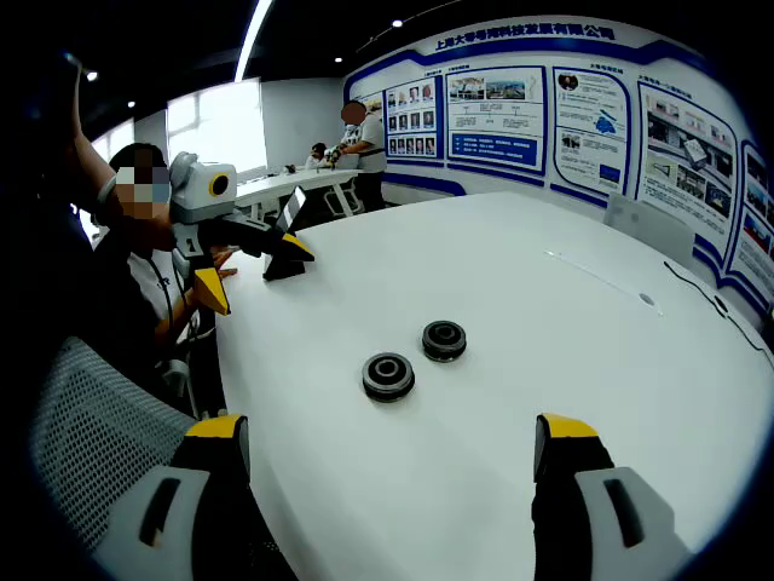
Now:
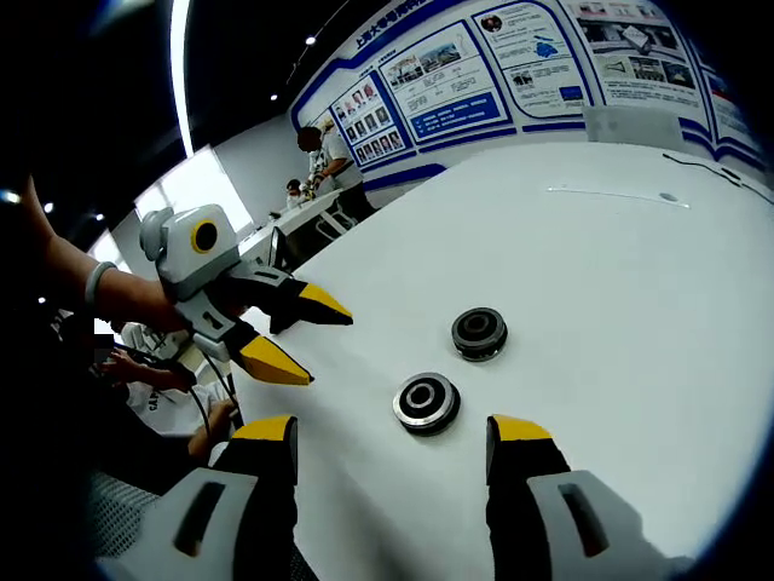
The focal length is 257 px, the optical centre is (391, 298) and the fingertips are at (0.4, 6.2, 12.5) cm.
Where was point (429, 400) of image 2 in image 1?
[393, 373]
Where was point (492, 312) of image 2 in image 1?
[459, 329]
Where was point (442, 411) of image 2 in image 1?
[399, 385]
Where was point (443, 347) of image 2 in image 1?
[411, 341]
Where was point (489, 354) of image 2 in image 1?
[446, 358]
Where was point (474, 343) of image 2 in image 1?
[438, 345]
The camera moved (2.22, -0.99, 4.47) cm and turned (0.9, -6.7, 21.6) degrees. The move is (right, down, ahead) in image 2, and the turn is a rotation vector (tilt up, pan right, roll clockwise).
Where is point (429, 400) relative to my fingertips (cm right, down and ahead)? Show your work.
Match in image 1: (393, 373)
Lens distortion: too large to triangulate
Estimated depth ≈ 14.9 cm
Right of the camera ≈ 2.4 cm
Down from the camera ≈ 6.3 cm
From the fingertips = (right, down, depth) - fingertips = (2.4, 6.3, 14.9) - (0.4, 6.2, 12.5) = (2.0, 0.1, 2.4) cm
Between the fingers? no
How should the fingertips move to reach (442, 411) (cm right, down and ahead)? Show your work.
Match in image 1: (399, 385)
Lens distortion: too large to triangulate
Estimated depth ≈ 14.2 cm
Right of the camera ≈ 3.0 cm
Down from the camera ≈ 6.8 cm
From the fingertips = (right, down, depth) - fingertips = (3.0, 6.8, 14.2) - (0.4, 6.2, 12.5) = (2.6, 0.6, 1.7) cm
Between the fingers? no
